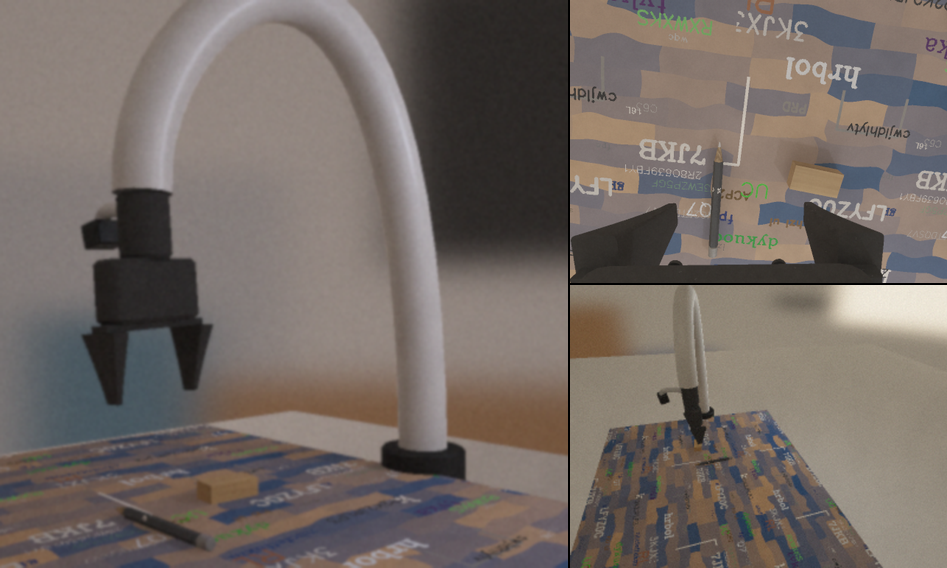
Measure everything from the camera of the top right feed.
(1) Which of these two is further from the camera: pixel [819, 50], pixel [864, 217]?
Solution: pixel [864, 217]
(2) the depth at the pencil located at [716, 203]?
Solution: approximately 229mm
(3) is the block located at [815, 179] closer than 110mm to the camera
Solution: no
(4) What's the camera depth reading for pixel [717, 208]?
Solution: approximately 231mm
